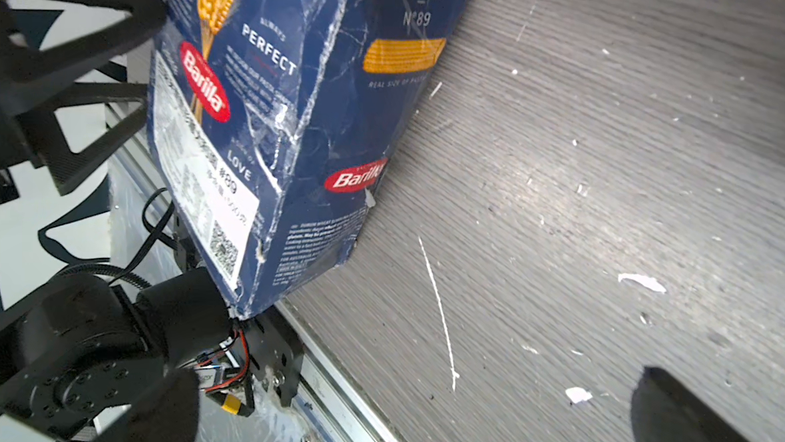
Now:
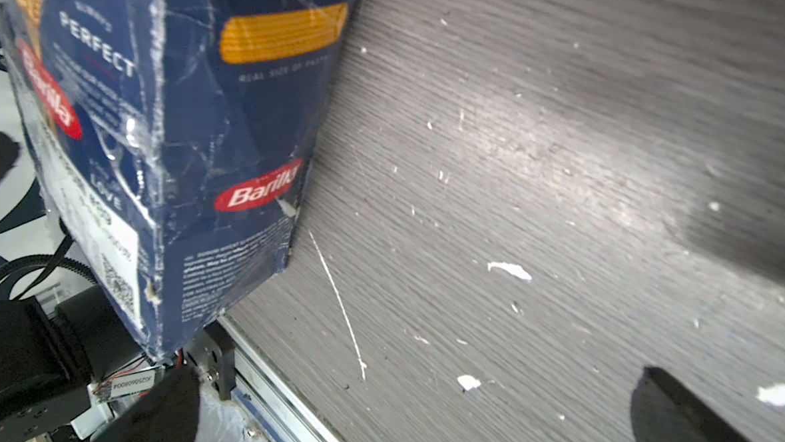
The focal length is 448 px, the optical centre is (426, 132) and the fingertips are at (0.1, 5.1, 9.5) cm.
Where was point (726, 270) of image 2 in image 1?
out of view
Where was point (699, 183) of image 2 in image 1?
out of view
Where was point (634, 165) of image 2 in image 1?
out of view
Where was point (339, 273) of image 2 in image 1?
[445, 279]
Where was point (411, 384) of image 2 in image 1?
[510, 396]
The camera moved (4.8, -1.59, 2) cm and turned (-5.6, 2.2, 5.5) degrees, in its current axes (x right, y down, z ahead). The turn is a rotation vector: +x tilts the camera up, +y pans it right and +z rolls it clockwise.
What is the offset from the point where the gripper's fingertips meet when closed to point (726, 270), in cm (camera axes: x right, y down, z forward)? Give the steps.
Same point in image 1: out of view, so can't triangulate
Depth by eye: about 10.8 cm
Right of the camera: about 7.3 cm
Down from the camera: about 3.1 cm
From the fingertips = (right, down, depth) - fingertips = (7.3, 3.1, 10.8) - (0.1, 5.1, 9.5) = (7.2, -2.0, 1.3) cm
Between the fingers? no
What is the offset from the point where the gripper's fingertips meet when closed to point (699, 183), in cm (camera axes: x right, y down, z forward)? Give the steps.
Same point in image 1: out of view, so can't triangulate
Depth by eye: about 10.6 cm
Right of the camera = (x - centre x) * depth / focal length = (699 - 426) * 10.6 / 448 = 6.5 cm
Down from the camera = (y - centre y) * depth / focal length = (183 - 132) * 10.6 / 448 = 1.2 cm
From the fingertips = (right, down, depth) - fingertips = (6.5, 1.2, 10.6) - (0.1, 5.1, 9.5) = (6.4, -3.9, 1.1) cm
Between the fingers? no
